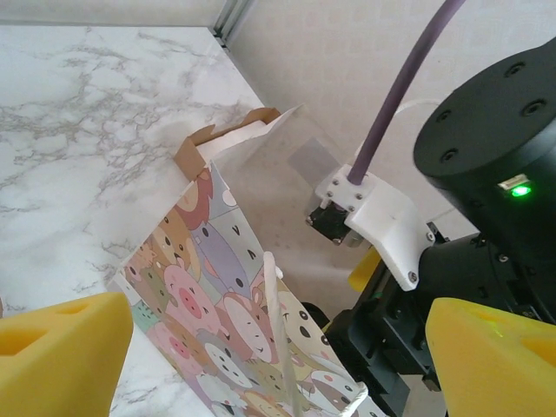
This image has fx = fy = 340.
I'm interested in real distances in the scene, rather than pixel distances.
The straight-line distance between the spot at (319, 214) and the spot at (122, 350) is 12.6 centimetres.
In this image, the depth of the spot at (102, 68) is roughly 50.6 centimetres.
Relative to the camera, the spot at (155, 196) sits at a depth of 45.8 centimetres.
